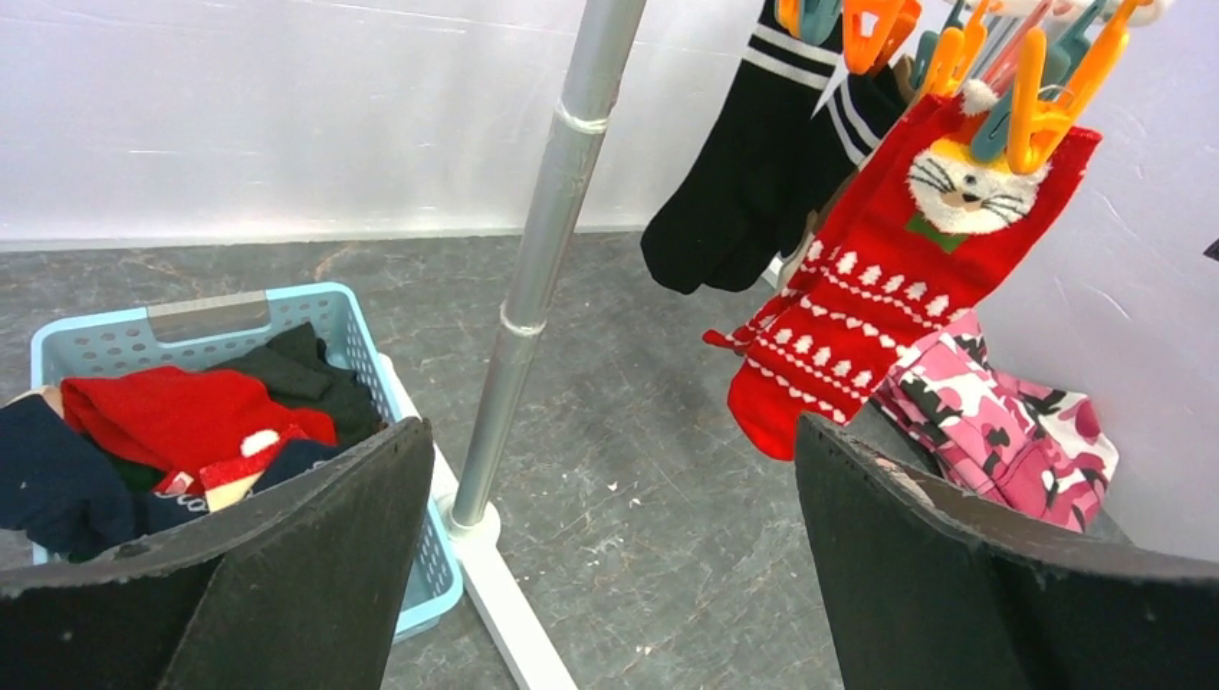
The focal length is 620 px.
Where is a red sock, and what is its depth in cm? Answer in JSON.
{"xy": [929, 258], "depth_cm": 33.5}
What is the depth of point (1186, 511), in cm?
71.9
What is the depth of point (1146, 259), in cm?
72.5
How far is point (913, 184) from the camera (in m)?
0.32
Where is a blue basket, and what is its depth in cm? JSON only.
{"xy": [189, 334], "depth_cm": 48.1}
